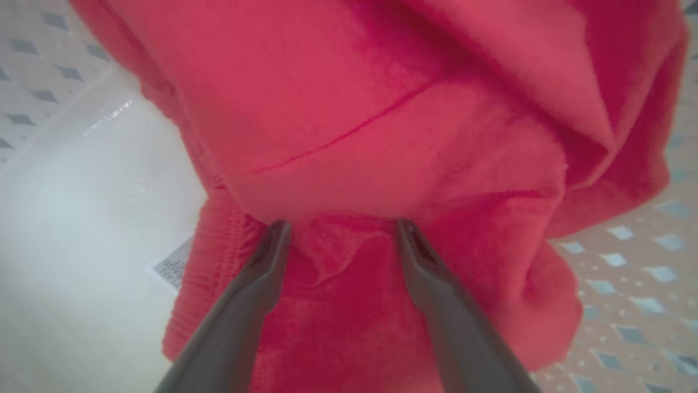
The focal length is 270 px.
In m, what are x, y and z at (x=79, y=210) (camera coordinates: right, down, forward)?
(-0.142, 0.001, 0.132)

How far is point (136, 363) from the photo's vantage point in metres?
0.154

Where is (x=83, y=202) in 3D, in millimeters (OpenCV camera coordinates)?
(-140, -3, 132)

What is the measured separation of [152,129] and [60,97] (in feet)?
0.133

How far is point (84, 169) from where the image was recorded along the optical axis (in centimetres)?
12.9

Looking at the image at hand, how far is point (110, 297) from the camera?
0.144m

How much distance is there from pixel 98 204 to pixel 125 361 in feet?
0.314

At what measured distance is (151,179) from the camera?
13.9cm

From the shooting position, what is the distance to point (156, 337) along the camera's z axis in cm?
15.5

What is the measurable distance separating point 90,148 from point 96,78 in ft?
0.112

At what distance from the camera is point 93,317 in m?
0.143

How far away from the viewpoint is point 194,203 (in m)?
0.147

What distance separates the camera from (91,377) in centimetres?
14.5

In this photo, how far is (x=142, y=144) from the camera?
0.135 metres

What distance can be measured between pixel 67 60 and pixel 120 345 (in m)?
0.154

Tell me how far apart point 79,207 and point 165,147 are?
0.179ft

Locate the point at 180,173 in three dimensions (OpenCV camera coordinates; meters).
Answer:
(-0.093, -0.019, 0.143)

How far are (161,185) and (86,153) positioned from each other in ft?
0.122
